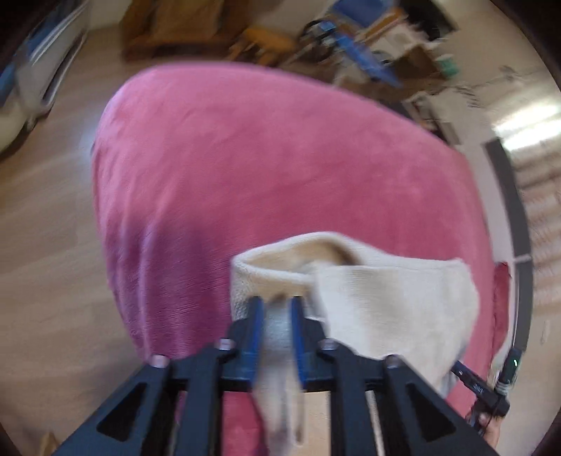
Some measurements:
- more distant: the pink cover seen at [263, 175] or the point at [388, 300]: pink cover seen at [263, 175]
- camera range to the sweater seen at [393, 305] (mm): 143
- the point at [397, 336] depth (from camera) (mm): 137
- distance from camera to the point at [160, 330] (mm): 114
- farther item, the point at [203, 108] vs the point at [364, 195]: point at [364, 195]
- the point at [137, 210] depth estimate (mm): 124
- the point at [416, 330] z-depth (mm): 147
